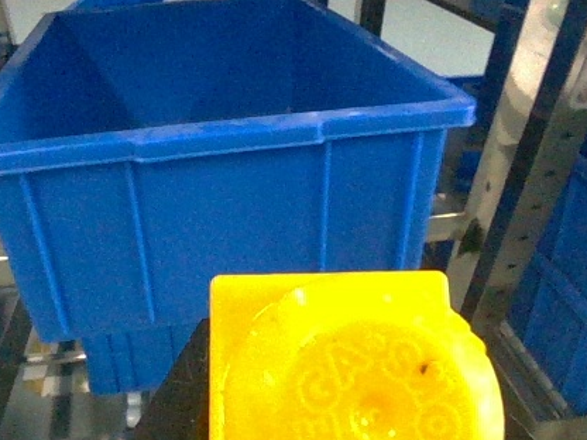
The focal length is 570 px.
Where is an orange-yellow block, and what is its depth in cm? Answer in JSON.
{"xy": [353, 406], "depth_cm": 6.1}
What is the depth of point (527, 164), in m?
0.636
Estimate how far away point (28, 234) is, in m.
0.388
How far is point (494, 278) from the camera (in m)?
0.749
